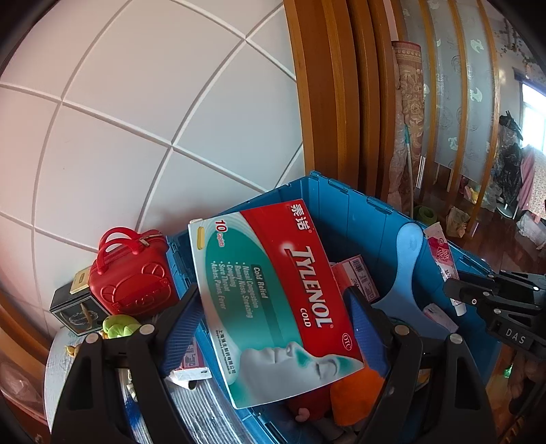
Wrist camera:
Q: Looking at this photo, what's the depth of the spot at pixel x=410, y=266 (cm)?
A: 32.4 cm, roughly.
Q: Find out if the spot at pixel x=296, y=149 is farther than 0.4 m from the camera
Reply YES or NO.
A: YES
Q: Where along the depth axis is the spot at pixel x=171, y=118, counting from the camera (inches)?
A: Approximately 19.4 in.
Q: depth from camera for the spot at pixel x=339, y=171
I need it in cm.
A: Approximately 77.1 cm.
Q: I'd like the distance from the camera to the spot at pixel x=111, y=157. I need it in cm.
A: The camera is 44.9 cm from the spot at pixel x=111, y=157.
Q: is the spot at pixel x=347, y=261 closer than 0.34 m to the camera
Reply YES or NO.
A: NO
